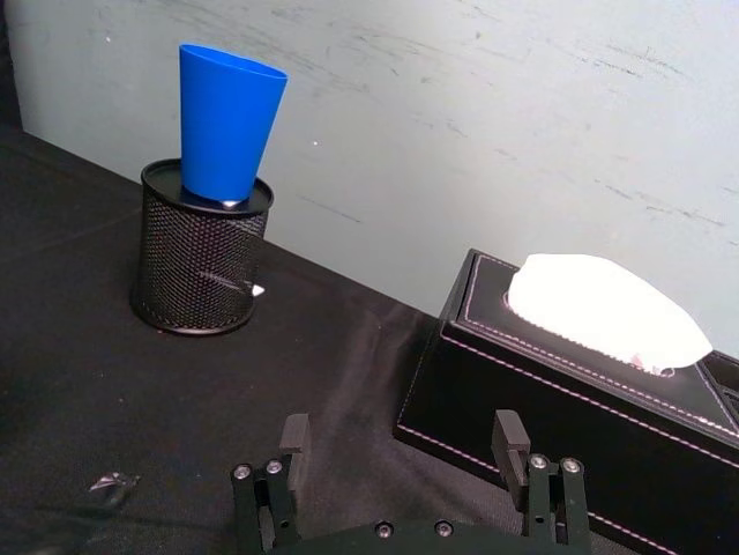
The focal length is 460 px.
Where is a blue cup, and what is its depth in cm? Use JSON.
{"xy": [229, 93], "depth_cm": 24.9}
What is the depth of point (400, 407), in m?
0.32
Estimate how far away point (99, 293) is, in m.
0.32
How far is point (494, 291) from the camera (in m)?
0.30
